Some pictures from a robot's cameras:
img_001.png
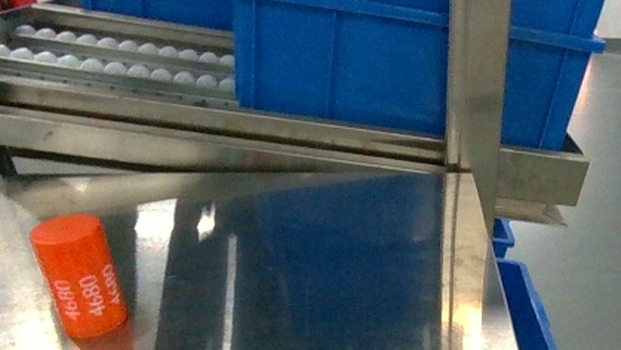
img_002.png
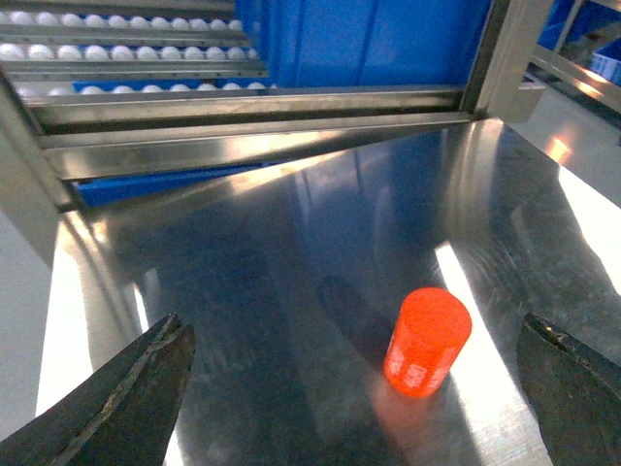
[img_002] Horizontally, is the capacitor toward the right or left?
right
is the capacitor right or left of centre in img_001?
left
